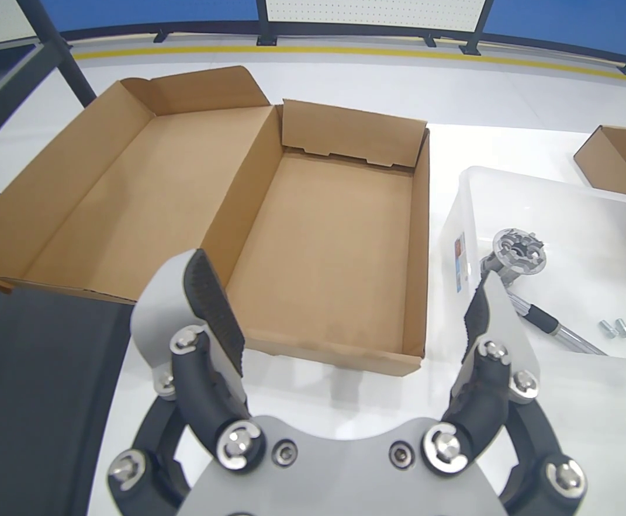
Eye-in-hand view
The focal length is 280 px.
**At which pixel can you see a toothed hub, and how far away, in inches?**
(518, 249), 11.2 inches

